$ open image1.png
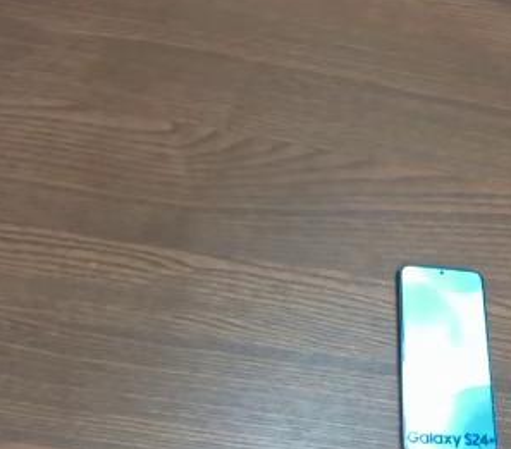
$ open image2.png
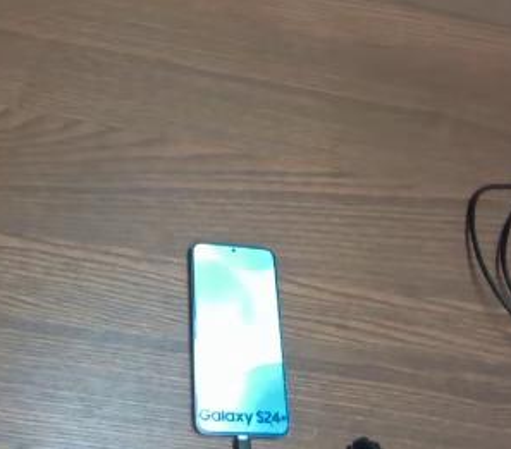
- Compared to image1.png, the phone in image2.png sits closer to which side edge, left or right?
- Left.
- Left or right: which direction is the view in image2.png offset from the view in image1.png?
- Right.
